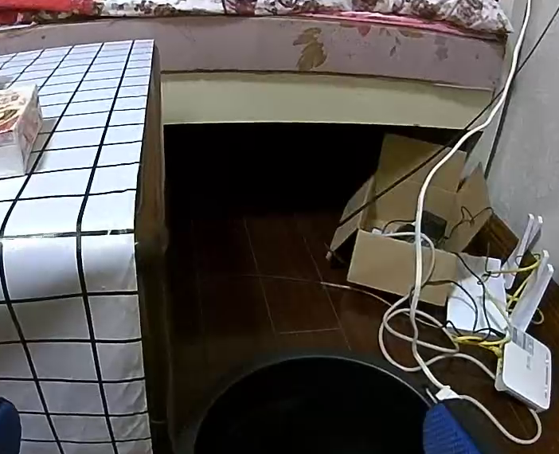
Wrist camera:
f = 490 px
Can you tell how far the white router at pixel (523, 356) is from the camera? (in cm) 74.2
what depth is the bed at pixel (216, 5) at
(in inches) 29.3
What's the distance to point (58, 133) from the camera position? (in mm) 363
